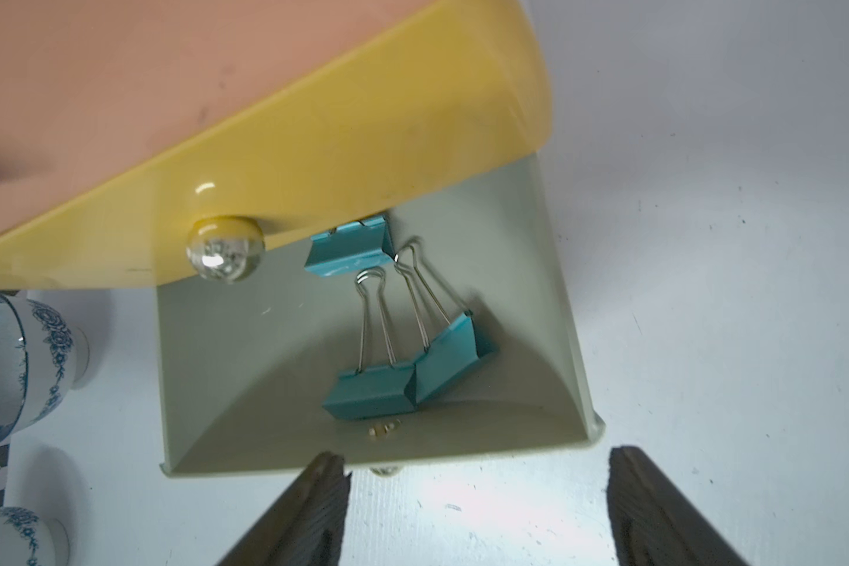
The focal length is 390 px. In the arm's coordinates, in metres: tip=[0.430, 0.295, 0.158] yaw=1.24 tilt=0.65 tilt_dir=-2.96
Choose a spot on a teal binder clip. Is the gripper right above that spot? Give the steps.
Teal binder clip: pixel (370, 392)
Where the gripper would land: (531, 351)
Error right in the picture ≈ -0.079 m
Error up in the picture ≈ -0.019 m
Picture right, in the arm's axes = (cos(yaw), sin(yaw)) = (cos(1.24), sin(1.24)) = (0.325, 0.946)
Picture up, in the arm's axes = (-sin(yaw), cos(yaw)) = (-0.946, 0.325)
Move = error right × picture right + error up × picture up = -0.079 × (0.325, 0.946) + (-0.019) × (-0.946, 0.325) = (-0.008, -0.081) m
Goal = tip + move = (0.430, 0.295) + (-0.008, -0.081) = (0.422, 0.214) m
Distance to move = √((-0.008)² + (-0.081)²) = 0.081 m
Lined up (within 0.02 m)? 0.081 ≥ 0.02, so no
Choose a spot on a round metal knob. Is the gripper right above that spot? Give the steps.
Round metal knob: pixel (226, 248)
Where the gripper would land: (531, 351)
Error right in the picture ≈ -0.068 m
Error up in the picture ≈ 0.047 m
Picture right, in the arm's axes = (cos(yaw), sin(yaw)) = (cos(1.24), sin(1.24)) = (0.325, 0.946)
Picture up, in the arm's axes = (-sin(yaw), cos(yaw)) = (-0.946, 0.325)
Move = error right × picture right + error up × picture up = -0.068 × (0.325, 0.946) + 0.047 × (-0.946, 0.325) = (-0.067, -0.049) m
Goal = tip + move = (0.430, 0.295) + (-0.067, -0.049) = (0.363, 0.246) m
Distance to move = √((-0.067)² + (-0.049)²) = 0.083 m
Lined up (within 0.02 m)? 0.083 ≥ 0.02, so no
